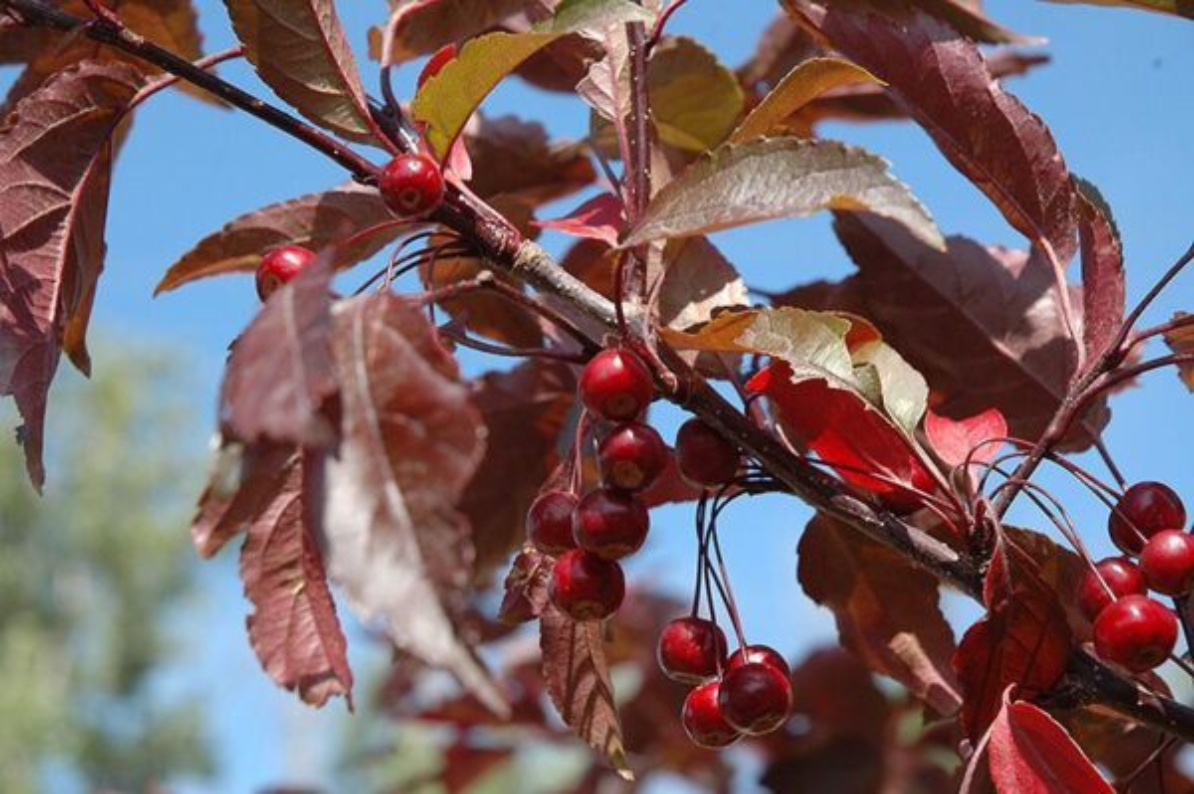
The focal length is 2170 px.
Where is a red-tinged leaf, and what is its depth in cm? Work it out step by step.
Pixel: (402, 484)
Endpoints: (383, 293), (430, 663)
Span in pixels = √((430 − 383)² + (663 − 293)²) = 373 px
True span ≈ 5.1 cm
Distance from the camera = focal length × true span / span in pixels = 2170 × 5.1 / 373 = 29.7 cm
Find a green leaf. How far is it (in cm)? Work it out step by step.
Pixel: (779, 190)
Endpoints: (651, 201), (906, 186)
Span in pixels = √((906 − 651)² + (201 − 186)²) = 255 px
True span ≈ 4.0 cm
Distance from the camera = focal length × true span / span in pixels = 2170 × 4.0 / 255 = 34.0 cm
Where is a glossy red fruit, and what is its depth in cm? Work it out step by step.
Pixel: (1135, 633)
Endpoints: (1095, 633), (1177, 633)
Span in pixels = 1177 − 1095 = 82 px
True span ≈ 1.4 cm
Distance from the camera = focal length × true span / span in pixels = 2170 × 1.4 / 82 = 37.0 cm
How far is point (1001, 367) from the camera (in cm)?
49.3
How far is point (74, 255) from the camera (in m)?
0.433
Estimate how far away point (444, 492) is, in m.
0.295
